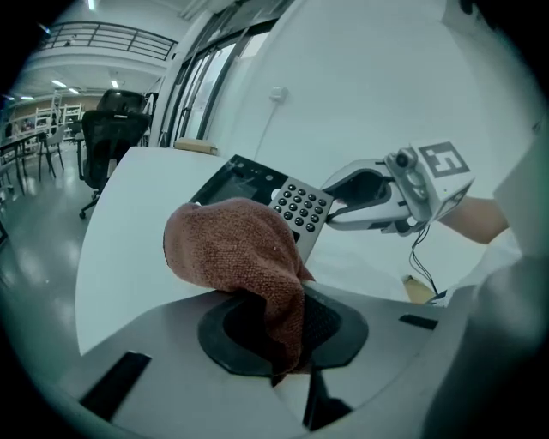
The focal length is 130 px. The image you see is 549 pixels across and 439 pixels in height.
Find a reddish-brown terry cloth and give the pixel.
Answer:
(240, 249)

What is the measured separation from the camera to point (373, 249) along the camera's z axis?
0.428m

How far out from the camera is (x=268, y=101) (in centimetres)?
63.0

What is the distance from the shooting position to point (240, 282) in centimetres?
6.5

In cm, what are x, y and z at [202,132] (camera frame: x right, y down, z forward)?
(-99.2, -114.8, 140.7)

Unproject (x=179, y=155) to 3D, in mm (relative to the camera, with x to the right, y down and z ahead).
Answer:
(-489, -317, 529)

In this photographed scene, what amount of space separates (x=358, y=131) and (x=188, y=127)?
246.7cm

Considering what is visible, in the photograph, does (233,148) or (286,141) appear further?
(233,148)

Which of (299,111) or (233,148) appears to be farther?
(233,148)

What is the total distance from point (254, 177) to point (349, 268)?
339 millimetres

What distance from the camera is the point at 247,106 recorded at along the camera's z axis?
2.306 ft

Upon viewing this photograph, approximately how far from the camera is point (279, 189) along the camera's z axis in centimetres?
14.8

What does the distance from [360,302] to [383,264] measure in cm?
47.3

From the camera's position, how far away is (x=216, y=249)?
71 mm

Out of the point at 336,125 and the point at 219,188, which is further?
the point at 336,125

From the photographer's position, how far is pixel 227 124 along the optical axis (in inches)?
31.47

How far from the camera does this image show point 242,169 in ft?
0.526
